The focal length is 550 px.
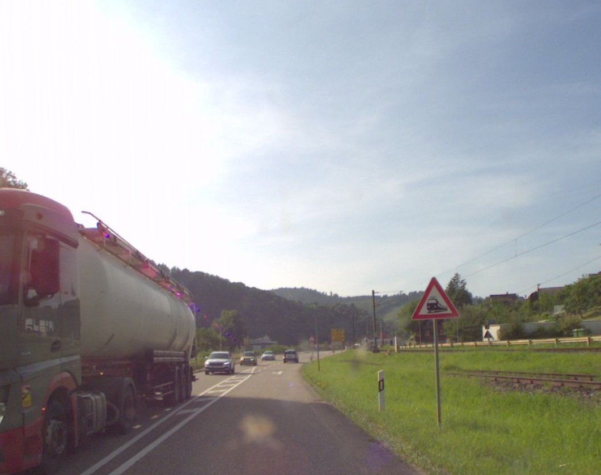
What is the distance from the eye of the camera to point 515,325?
67.2m

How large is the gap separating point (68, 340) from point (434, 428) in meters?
6.03

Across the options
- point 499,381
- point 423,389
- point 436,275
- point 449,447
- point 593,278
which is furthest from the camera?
point 593,278

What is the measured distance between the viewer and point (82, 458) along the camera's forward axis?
7211mm

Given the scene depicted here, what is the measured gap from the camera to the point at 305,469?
6723 millimetres

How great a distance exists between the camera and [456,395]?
1462 cm

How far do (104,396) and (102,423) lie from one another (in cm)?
56

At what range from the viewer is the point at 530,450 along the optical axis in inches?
266

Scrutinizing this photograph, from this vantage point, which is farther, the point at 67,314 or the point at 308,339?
the point at 308,339

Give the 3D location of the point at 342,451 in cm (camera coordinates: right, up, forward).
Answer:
(63, -318, 799)

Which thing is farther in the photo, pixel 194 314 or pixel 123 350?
pixel 194 314

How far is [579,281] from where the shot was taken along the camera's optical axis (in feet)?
266

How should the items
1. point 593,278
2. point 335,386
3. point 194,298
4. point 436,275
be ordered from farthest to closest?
point 593,278
point 194,298
point 335,386
point 436,275

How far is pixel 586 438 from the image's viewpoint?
25.7ft

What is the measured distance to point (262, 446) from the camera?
329 inches

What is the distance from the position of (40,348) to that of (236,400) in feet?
37.4

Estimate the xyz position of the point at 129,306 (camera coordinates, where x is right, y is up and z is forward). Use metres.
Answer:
(-3.48, -1.35, 10.74)

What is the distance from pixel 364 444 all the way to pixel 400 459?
53.8 inches

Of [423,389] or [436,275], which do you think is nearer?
[436,275]

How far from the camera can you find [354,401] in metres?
13.2

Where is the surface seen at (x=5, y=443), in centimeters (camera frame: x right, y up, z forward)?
(-358, -240, 597)

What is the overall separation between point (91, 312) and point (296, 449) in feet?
12.6

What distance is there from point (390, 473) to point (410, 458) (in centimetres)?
87
